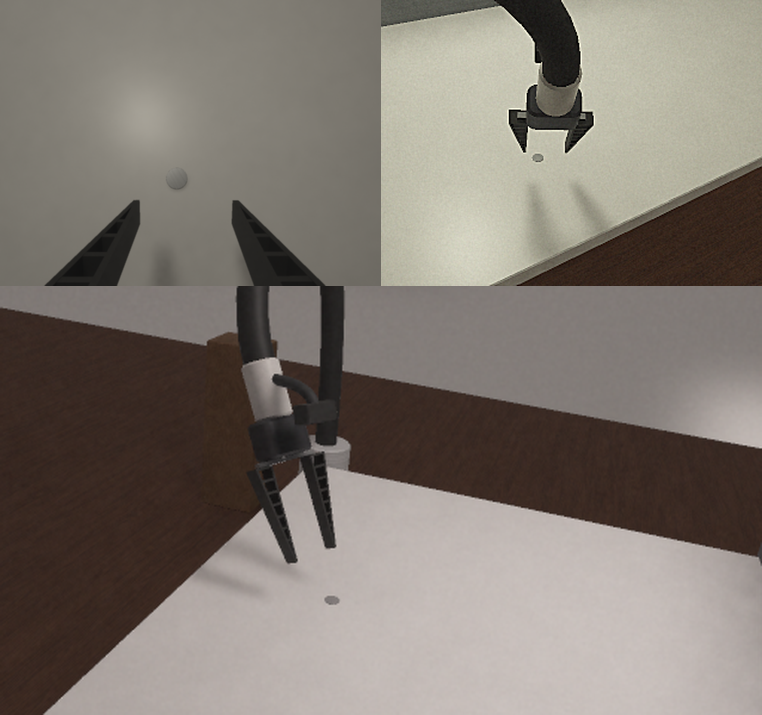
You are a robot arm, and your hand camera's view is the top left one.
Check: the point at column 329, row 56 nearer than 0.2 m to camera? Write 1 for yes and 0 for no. 0
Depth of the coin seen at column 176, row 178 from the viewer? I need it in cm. 22.1 cm
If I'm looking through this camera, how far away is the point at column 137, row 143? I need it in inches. 9.2 in
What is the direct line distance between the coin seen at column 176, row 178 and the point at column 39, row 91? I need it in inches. 6.7 in
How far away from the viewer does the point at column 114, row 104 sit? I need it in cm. 24.7 cm
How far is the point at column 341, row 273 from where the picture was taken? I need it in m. 0.198 m
